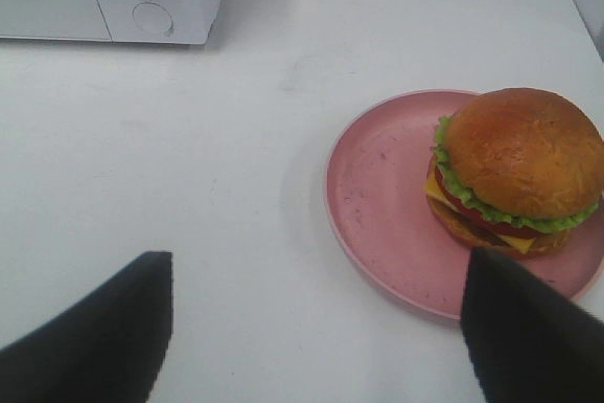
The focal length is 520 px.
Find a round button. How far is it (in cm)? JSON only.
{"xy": [153, 19], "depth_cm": 49.0}
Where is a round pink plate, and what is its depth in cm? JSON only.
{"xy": [387, 228], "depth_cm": 39.5}
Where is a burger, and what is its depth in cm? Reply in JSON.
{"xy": [519, 166], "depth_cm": 32.6}
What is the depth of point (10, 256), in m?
0.384
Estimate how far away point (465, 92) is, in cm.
45.1
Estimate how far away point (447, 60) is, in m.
0.527
